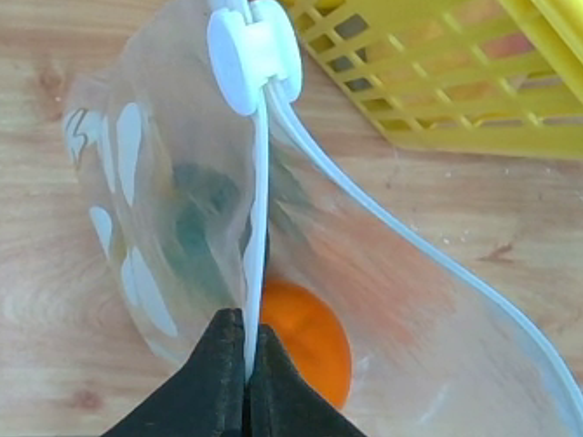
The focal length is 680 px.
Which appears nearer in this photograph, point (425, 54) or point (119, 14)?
point (425, 54)

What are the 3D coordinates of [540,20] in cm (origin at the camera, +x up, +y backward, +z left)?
(5.1, -18.3, -6.4)

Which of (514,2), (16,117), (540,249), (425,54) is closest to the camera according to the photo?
(514,2)

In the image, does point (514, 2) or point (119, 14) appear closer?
point (514, 2)

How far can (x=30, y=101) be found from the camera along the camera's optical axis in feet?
1.188

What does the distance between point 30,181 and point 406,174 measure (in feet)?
0.714

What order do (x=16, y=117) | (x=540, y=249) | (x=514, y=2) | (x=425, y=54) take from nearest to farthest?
(x=514, y=2) < (x=425, y=54) < (x=16, y=117) < (x=540, y=249)

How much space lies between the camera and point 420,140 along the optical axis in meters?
0.361

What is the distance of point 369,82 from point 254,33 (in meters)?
0.247

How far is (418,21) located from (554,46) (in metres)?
0.078

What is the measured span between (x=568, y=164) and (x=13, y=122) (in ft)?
1.109

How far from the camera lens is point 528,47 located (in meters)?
0.228

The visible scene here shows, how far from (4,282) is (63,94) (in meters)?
0.107

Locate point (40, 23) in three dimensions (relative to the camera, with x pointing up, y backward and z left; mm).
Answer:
(105, -364, 136)

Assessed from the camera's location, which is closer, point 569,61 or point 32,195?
point 569,61

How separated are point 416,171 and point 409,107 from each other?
9.2 centimetres

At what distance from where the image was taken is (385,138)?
0.403m

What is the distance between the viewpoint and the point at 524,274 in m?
0.437

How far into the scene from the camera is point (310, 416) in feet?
0.297

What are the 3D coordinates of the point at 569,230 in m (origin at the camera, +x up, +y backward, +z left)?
(-0.008, -0.446, -0.178)

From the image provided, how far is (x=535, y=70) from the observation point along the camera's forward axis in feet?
0.735

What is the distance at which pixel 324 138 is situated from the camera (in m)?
0.405

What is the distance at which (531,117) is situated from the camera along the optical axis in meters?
0.247
